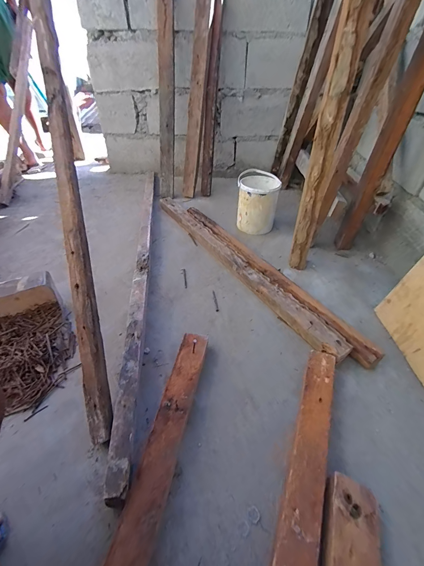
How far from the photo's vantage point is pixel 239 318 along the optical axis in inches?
31.54

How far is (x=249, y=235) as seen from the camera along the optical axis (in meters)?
1.209

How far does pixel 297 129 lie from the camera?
1429 mm

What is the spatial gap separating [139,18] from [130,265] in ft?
4.258

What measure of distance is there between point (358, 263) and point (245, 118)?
108.0 centimetres

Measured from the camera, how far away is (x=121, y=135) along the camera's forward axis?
65.11 inches

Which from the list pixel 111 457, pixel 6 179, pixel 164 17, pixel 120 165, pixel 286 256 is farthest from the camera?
pixel 120 165

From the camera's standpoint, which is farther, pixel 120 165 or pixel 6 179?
pixel 120 165

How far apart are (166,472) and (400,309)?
0.728m

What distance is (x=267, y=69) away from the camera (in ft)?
4.630

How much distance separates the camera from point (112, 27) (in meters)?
1.357

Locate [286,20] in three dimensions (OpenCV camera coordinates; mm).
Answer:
(364, -1279, 1298)

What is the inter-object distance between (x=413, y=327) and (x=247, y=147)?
4.524 feet

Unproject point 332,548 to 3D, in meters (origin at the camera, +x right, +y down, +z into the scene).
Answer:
(0.180, 0.395, 0.396)

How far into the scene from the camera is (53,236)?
1.160 m

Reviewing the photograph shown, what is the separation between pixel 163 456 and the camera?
1.598 ft

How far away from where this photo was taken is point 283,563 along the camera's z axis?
386 millimetres

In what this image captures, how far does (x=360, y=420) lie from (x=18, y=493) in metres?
0.686

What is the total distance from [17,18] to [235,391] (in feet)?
7.193

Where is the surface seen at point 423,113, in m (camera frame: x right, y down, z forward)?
(0.743, -0.594, 0.932)

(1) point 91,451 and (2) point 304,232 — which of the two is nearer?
(1) point 91,451

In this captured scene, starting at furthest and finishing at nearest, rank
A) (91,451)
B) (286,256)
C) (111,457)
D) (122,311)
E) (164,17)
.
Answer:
(164,17) → (286,256) → (122,311) → (91,451) → (111,457)
